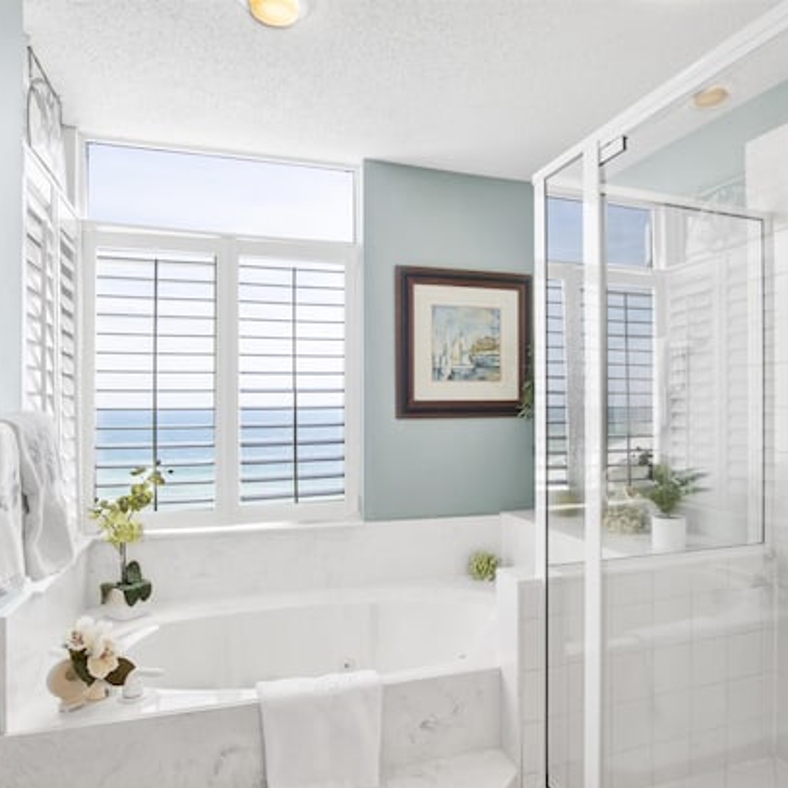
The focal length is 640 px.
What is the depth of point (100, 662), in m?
1.809
